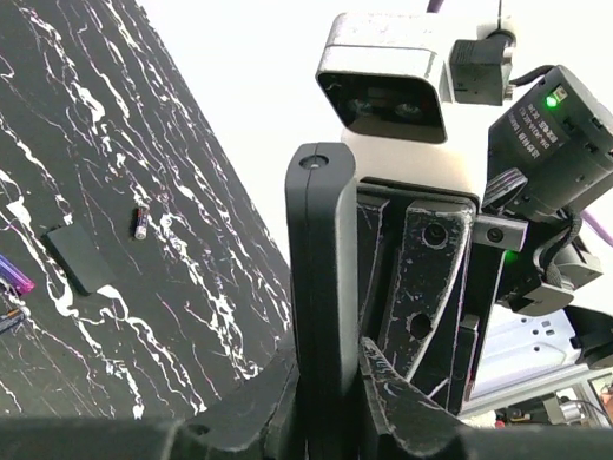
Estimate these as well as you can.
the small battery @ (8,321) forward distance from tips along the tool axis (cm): 9
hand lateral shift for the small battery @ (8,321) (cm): 21 left
